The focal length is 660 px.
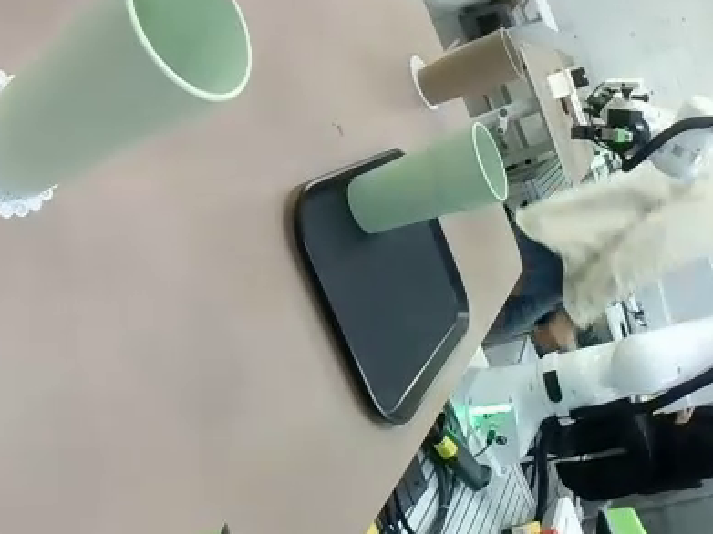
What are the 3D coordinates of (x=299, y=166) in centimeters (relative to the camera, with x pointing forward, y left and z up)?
(67.3, 5.9, 10.3)

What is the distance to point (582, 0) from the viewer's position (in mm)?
4501

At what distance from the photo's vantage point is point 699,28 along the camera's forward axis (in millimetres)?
4201

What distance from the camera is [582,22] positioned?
14.925 ft

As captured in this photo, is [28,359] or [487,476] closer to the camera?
[28,359]

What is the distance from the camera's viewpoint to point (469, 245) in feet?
3.62

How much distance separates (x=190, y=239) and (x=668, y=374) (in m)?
0.84

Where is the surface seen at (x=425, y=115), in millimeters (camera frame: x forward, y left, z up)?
(1108, -115, 259)

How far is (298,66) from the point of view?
736 millimetres

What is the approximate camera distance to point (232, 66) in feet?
1.04

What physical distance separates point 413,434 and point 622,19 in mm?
4635

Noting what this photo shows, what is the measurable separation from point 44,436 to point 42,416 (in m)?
0.01

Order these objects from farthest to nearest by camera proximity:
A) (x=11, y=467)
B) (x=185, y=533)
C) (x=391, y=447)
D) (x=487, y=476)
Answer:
1. (x=487, y=476)
2. (x=391, y=447)
3. (x=185, y=533)
4. (x=11, y=467)

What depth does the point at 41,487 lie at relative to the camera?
1.024ft

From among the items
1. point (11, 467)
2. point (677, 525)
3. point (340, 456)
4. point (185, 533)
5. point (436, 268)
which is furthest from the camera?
point (677, 525)

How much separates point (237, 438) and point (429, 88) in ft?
2.51

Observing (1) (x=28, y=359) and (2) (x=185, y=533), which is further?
(2) (x=185, y=533)

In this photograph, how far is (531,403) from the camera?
1.14 meters

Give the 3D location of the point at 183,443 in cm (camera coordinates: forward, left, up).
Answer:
(41.8, 11.6, -11.5)

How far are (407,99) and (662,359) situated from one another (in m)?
0.60

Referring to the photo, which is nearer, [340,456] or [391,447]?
[340,456]

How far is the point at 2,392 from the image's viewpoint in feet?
1.02

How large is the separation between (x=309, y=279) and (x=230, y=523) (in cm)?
25.8
